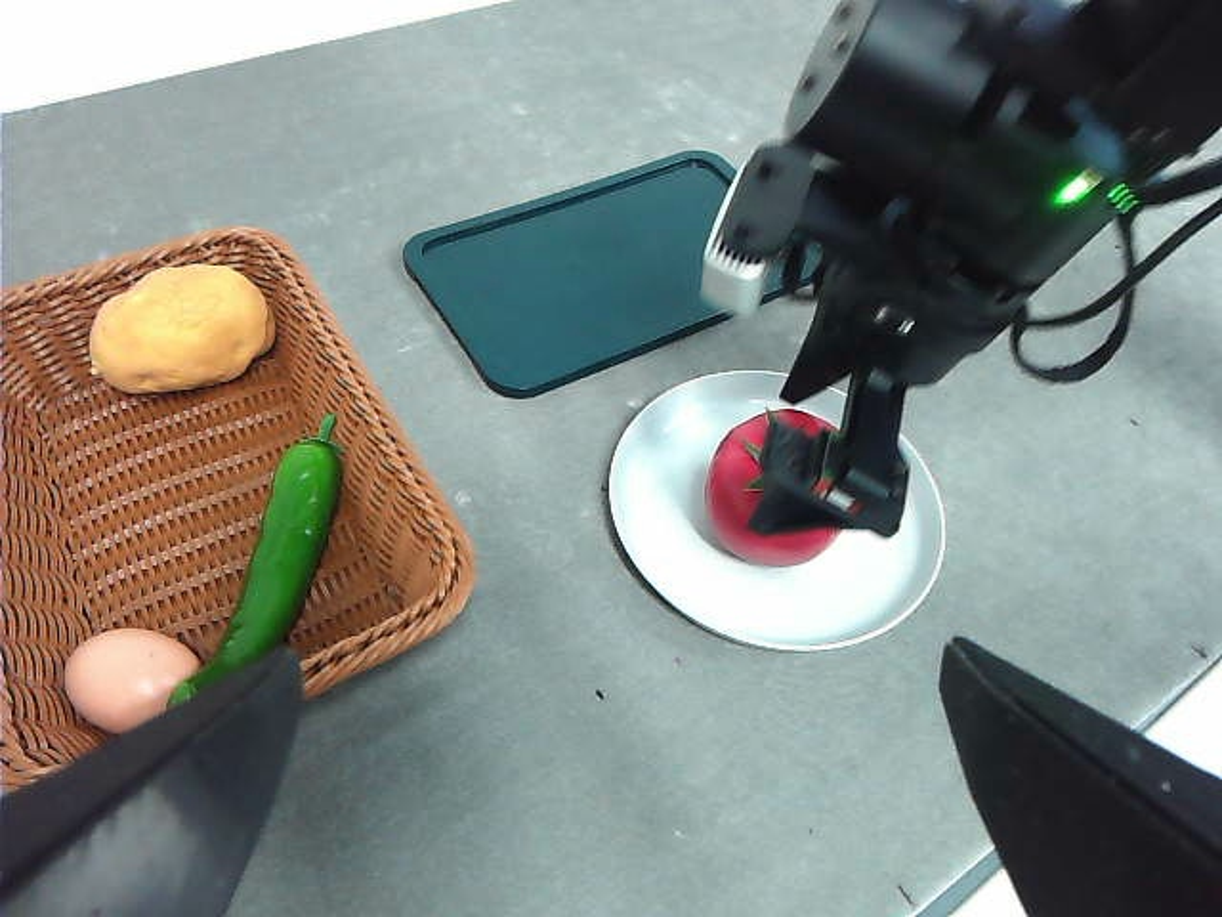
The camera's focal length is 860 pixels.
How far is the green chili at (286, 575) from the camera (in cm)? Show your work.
Actual size ≈ 3.0 cm
Opposite edges: (250, 559), (309, 586)
Size in pixels = √((309 − 250)² + (586 − 559)²) = 65 px
Distance from the camera = focal length × actual size ÷ size in pixels = 860 × 3.0 ÷ 65 = 39.7 cm
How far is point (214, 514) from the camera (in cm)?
45.4
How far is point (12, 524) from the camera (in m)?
0.410
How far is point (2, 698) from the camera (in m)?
0.340
